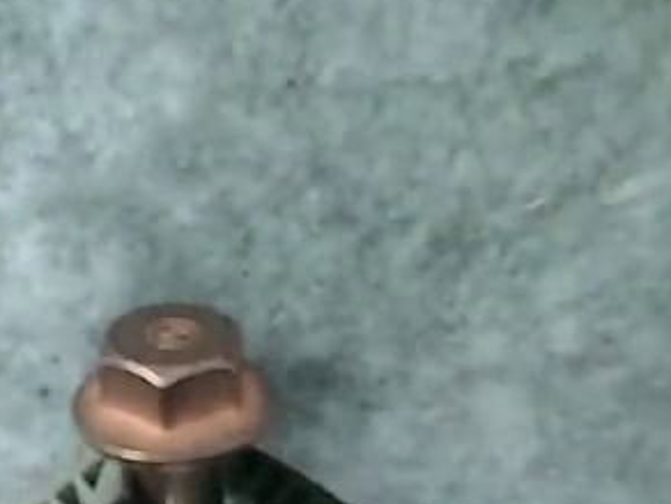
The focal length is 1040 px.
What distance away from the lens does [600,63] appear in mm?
115

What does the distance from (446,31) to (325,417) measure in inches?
1.81

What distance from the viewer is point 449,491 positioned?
0.127 metres

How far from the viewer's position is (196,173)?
11.6 cm

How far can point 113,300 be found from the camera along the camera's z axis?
0.120 m

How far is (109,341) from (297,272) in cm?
2.4

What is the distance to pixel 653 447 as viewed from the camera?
0.418ft

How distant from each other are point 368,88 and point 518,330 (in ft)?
0.108

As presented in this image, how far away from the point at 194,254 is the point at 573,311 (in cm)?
4.4

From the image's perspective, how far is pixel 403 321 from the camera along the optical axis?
122mm

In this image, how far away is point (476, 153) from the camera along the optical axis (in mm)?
117

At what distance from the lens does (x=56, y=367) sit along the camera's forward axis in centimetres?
12.2

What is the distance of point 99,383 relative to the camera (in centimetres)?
10.7

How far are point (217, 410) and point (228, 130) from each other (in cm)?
3.1

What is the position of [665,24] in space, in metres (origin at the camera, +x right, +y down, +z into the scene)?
(0.034, -0.023, 0.114)

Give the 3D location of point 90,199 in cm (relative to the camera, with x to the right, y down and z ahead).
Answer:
(-2.8, -0.6, 11.7)

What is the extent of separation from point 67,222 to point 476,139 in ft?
0.153

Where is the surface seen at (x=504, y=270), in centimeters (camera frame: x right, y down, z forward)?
(1.9, 0.2, 12.0)
